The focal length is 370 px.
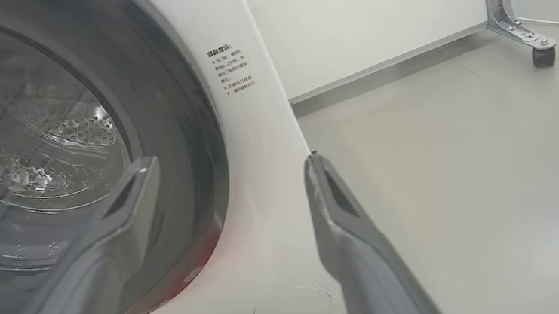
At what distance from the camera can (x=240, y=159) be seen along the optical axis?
40.2 cm

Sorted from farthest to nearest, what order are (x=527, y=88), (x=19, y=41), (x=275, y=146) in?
(x=527, y=88) → (x=275, y=146) → (x=19, y=41)

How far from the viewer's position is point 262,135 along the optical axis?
0.393 meters

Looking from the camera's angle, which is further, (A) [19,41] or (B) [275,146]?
(B) [275,146]

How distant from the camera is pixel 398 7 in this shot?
3.261ft

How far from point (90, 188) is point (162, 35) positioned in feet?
0.787

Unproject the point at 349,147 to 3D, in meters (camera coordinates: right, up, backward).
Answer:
(0.179, 0.024, -0.990)

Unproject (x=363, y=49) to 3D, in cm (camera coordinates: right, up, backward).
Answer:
(23.0, 29.8, -105.8)

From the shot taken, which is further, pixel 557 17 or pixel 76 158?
pixel 557 17

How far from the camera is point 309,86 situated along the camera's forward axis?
1117mm

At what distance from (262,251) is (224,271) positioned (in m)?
0.059

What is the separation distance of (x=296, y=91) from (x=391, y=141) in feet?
1.062

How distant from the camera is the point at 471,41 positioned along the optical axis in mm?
1124

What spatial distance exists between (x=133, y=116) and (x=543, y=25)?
3.882 ft

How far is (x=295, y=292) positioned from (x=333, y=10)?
29.13 inches

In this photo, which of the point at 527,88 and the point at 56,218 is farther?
the point at 527,88

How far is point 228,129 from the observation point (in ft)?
1.251

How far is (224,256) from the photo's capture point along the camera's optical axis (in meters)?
0.472

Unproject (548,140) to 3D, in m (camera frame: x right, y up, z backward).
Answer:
(0.520, 0.032, -0.766)

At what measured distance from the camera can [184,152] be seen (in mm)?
368

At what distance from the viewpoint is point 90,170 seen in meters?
0.435

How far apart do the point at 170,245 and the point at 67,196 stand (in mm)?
152

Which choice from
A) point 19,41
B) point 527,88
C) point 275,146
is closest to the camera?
point 19,41
